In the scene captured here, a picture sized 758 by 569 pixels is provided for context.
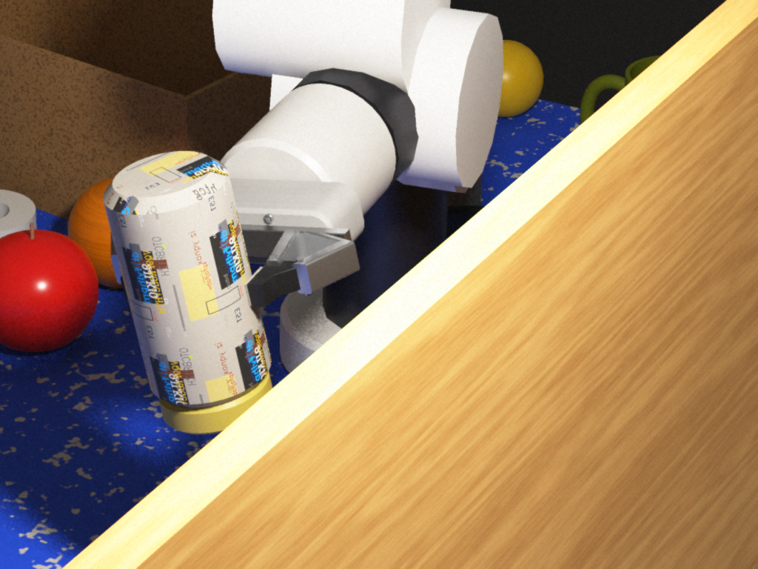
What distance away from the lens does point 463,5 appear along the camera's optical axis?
2.504 metres

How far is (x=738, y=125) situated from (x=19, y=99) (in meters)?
0.706

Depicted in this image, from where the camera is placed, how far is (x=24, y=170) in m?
1.896

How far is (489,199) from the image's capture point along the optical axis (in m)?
1.927

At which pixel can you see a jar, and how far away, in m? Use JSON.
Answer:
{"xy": [189, 289], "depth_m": 1.323}

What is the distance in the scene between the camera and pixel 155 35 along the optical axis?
2051 mm

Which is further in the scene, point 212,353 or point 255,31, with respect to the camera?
point 255,31

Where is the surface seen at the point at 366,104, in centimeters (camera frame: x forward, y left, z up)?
(145.9, 0.6, 9.5)

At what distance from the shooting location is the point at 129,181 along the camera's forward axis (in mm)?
1328

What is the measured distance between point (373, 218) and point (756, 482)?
11.95 inches

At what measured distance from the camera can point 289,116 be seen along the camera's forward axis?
56.51 inches

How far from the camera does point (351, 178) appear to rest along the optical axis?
56.13 inches

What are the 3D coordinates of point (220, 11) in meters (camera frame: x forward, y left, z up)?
(1.481, 0.084, 0.146)

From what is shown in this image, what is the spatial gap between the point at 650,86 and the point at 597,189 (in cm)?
7.9

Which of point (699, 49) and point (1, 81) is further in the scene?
point (1, 81)

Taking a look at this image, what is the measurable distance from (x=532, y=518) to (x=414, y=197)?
0.483 m

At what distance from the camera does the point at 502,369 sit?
3.649ft

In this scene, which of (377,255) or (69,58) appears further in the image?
(69,58)
